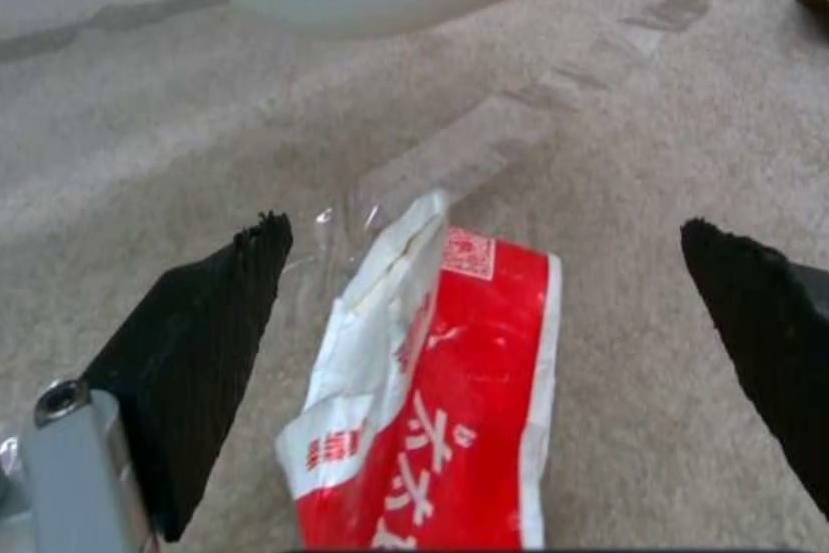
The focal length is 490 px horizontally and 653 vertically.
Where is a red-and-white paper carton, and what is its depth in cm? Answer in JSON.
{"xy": [414, 449], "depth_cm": 16.9}
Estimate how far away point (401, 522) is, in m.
0.153
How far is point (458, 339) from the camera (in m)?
0.206
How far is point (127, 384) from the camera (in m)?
0.070
